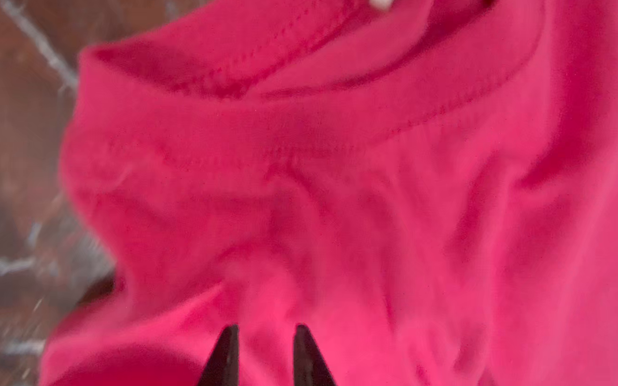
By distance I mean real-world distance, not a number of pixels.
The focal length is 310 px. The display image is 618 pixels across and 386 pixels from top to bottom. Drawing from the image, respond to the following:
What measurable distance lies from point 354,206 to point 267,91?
0.149ft

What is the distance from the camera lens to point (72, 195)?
9.4cm

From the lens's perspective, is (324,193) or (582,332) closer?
(324,193)

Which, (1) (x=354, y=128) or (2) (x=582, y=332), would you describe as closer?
(1) (x=354, y=128)

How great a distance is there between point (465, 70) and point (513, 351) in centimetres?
9.5

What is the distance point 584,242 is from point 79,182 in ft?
0.547

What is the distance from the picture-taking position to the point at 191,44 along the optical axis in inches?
3.52

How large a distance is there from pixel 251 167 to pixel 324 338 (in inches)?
2.47

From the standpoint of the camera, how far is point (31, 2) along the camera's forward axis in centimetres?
7.9

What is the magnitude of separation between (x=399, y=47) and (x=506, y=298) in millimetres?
88

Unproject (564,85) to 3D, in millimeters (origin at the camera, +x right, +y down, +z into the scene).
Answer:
(76, -31, 105)

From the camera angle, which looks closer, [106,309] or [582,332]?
[106,309]

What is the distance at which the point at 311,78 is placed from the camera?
9.7cm

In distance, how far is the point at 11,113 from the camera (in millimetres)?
86

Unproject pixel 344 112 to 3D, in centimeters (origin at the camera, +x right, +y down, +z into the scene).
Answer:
(1.0, -2.4, 10.0)

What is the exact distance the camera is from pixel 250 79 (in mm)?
95

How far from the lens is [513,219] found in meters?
0.116

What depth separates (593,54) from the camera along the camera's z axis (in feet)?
0.335

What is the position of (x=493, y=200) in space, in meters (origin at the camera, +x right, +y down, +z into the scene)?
(0.058, 0.002, 0.111)

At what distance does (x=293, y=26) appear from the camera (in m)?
0.092

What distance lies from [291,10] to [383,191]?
61 millimetres
